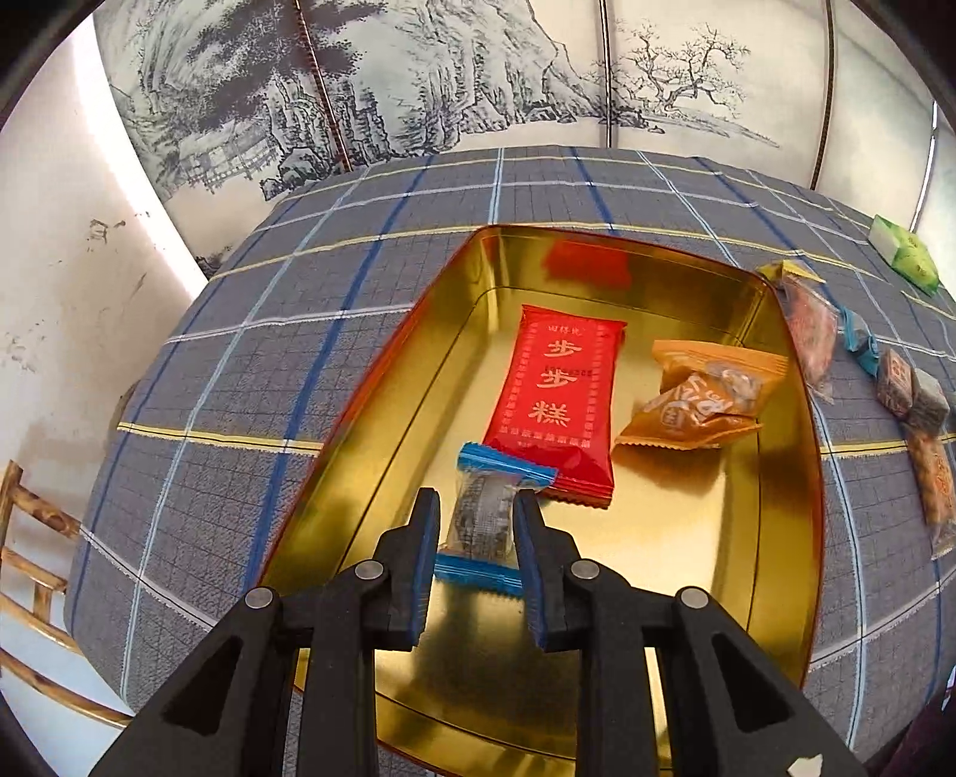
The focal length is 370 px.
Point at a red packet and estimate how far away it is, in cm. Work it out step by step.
Location: (552, 411)
Edges: (500, 394), (609, 414)
Apparent size = √((609 - 500)² + (414 - 394)²) = 111 px
True size ≈ 5.0 cm
Distance = focal length × true size / apparent size = 370 × 5.0 / 111 = 16.7 cm
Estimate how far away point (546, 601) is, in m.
0.068
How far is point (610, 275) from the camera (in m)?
0.195
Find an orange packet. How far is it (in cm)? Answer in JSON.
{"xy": [715, 389], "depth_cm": 12.8}
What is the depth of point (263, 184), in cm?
55.9
